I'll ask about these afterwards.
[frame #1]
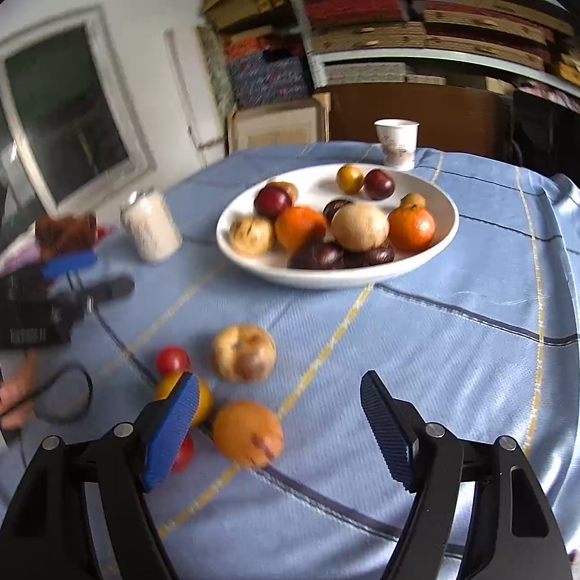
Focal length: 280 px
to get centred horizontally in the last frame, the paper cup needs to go left.
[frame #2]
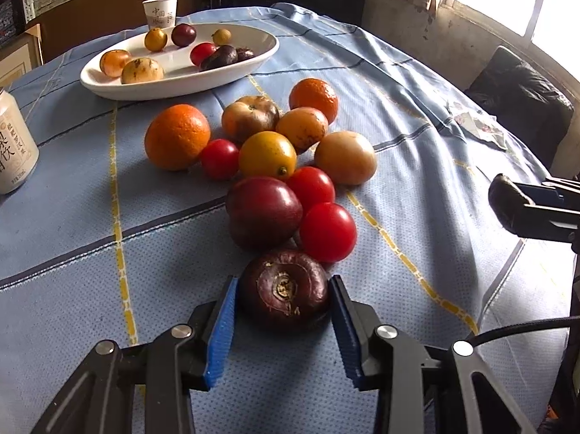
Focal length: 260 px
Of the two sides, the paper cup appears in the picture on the left.
